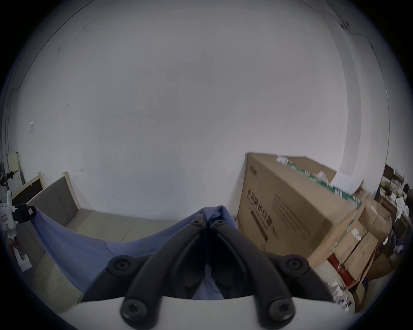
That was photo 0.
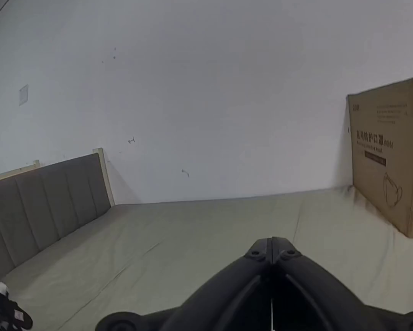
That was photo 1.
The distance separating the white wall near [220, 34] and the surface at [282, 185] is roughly 0.894 m.
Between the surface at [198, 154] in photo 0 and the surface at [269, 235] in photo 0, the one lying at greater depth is the surface at [198, 154] in photo 0.
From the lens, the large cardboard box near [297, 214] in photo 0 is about 0.297 m away.
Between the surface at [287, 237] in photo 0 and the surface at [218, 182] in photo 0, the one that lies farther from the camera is the surface at [218, 182] in photo 0.
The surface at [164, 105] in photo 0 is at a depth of 0.589 m.
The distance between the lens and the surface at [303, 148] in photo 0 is 0.761 m.
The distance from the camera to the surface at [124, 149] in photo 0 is 0.643 m.
